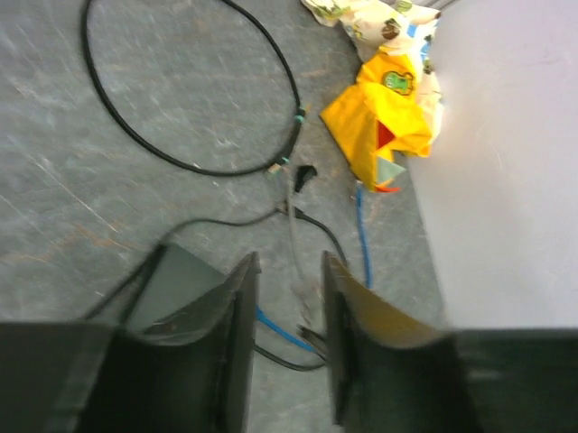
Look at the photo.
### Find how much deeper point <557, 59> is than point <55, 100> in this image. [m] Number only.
0.294

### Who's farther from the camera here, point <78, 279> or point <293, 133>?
point <293, 133>

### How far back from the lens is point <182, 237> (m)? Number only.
0.368

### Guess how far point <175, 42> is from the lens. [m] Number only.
0.416

